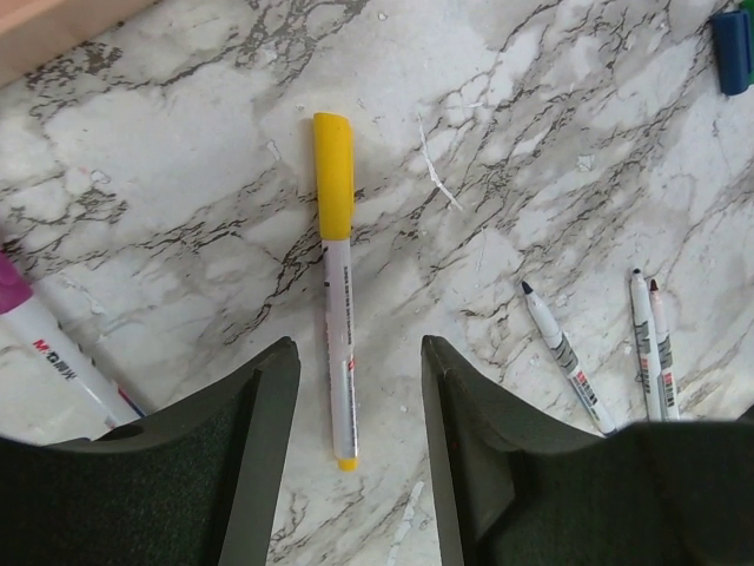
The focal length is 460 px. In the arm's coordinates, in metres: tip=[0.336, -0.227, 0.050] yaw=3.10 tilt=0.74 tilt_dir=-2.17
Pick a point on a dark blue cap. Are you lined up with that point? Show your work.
Dark blue cap: pixel (732, 26)
Where the gripper would land if it went straight down: (326, 319)
Error right in the image ≈ 0.207 m
Error up in the image ≈ 0.121 m
Image right, in the arm's axes = (cos(yaw), sin(yaw)) = (cos(3.10), sin(3.10)) = (-0.999, 0.042)
Image up, in the arm's axes = (-sin(yaw), cos(yaw)) = (-0.042, -0.999)
Move = error right * image right + error up * image up = 0.207 * (-0.999, 0.042) + 0.121 * (-0.042, -0.999) = (-0.212, -0.112) m
Goal = tip + move = (0.336, -0.227) + (-0.212, -0.112) = (0.124, -0.339) m
Length of the move = sqrt((-0.212)^2 + (-0.112)^2) = 0.240 m
Lined up (within 0.02 m)? 0.240 >= 0.02, so no
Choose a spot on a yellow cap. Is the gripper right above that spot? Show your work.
Yellow cap: pixel (333, 138)
Where the gripper would land if it went straight down: (326, 319)
Error right in the image ≈ 0.001 m
Error up in the image ≈ 0.065 m
Image right, in the arm's axes = (cos(yaw), sin(yaw)) = (cos(3.10), sin(3.10)) = (-0.999, 0.042)
Image up, in the arm's axes = (-sin(yaw), cos(yaw)) = (-0.042, -0.999)
Move = error right * image right + error up * image up = 0.001 * (-0.999, 0.042) + 0.065 * (-0.042, -0.999) = (-0.004, -0.065) m
Goal = tip + move = (0.336, -0.227) + (-0.004, -0.065) = (0.332, -0.292) m
Length of the move = sqrt((-0.004)^2 + (-0.065)^2) = 0.065 m
Lined up (within 0.02 m)? 0.065 >= 0.02, so no
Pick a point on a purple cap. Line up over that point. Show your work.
Purple cap: pixel (17, 291)
Where the gripper would land if it went straight down: (326, 319)
Error right in the image ≈ -0.091 m
Error up in the image ≈ 0.023 m
Image right, in the arm's axes = (cos(yaw), sin(yaw)) = (cos(3.10), sin(3.10)) = (-0.999, 0.042)
Image up, in the arm's axes = (-sin(yaw), cos(yaw)) = (-0.042, -0.999)
Move = error right * image right + error up * image up = -0.091 * (-0.999, 0.042) + 0.023 * (-0.042, -0.999) = (0.090, -0.027) m
Goal = tip + move = (0.336, -0.227) + (0.090, -0.027) = (0.426, -0.254) m
Length of the move = sqrt(0.090^2 + (-0.027)^2) = 0.094 m
Lined up before the move (within 0.02 m)? 0.094 >= 0.02, so no
